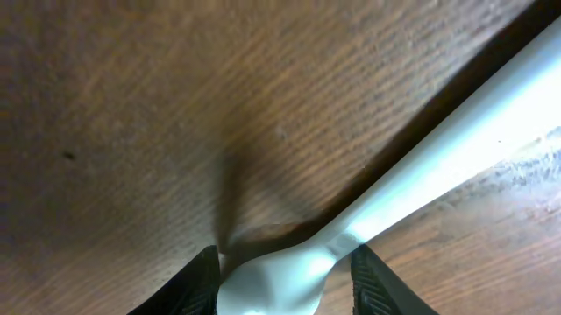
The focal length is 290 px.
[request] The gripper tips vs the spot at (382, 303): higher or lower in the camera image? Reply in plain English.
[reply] The gripper tips are higher in the camera image.
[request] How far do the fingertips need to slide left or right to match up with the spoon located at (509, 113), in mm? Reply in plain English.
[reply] In the left-right direction, the spoon located at (509, 113) is displaced from the claw by 55 millimeters right.
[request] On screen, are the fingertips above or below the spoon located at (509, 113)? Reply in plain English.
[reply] In the photo, the fingertips are below the spoon located at (509, 113).
